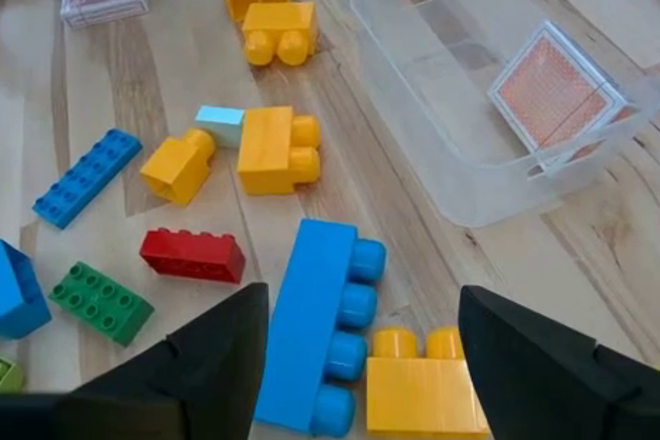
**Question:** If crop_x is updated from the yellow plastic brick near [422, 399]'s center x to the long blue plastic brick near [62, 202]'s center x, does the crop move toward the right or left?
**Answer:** left

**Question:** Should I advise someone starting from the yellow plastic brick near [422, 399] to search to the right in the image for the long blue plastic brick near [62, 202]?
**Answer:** no

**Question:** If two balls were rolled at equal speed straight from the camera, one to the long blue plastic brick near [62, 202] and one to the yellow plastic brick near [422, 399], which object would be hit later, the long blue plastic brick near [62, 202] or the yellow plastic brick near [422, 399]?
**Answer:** the long blue plastic brick

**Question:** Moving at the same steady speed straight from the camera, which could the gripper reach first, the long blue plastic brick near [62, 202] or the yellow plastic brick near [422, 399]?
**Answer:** the yellow plastic brick

